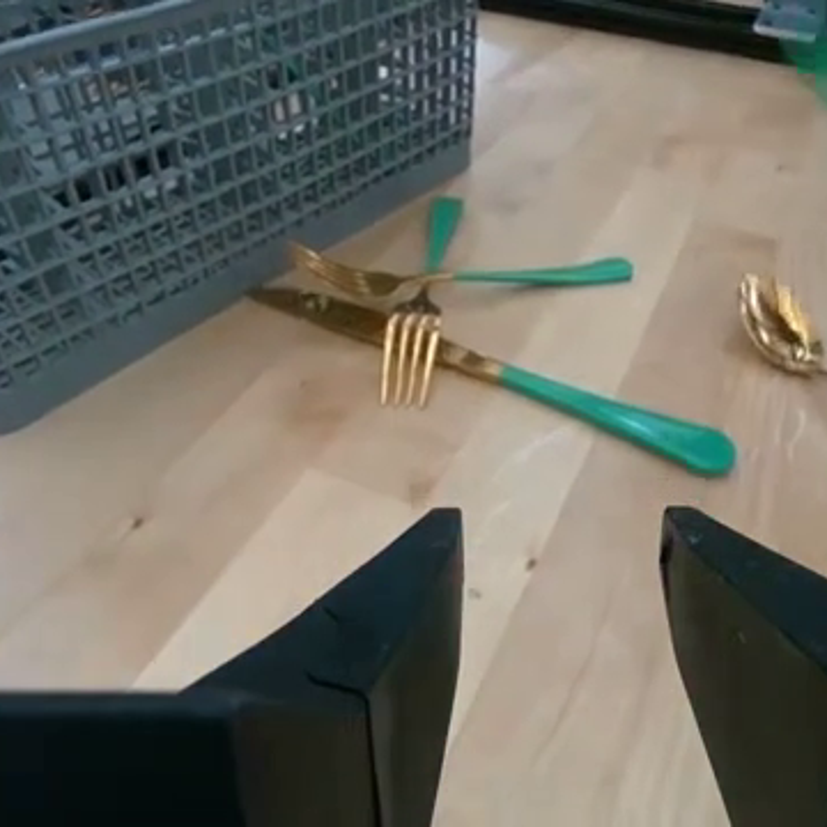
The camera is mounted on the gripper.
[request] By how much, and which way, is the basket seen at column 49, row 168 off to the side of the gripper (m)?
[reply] left by 0.164 m
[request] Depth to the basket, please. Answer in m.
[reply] 0.257 m
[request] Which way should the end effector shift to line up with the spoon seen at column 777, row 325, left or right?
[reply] right
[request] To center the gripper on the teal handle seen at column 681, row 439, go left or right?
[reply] right
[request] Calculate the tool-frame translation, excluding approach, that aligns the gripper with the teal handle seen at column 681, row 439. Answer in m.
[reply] right by 0.062 m, down by 0.049 m
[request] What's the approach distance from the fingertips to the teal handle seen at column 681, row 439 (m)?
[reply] 0.170 m
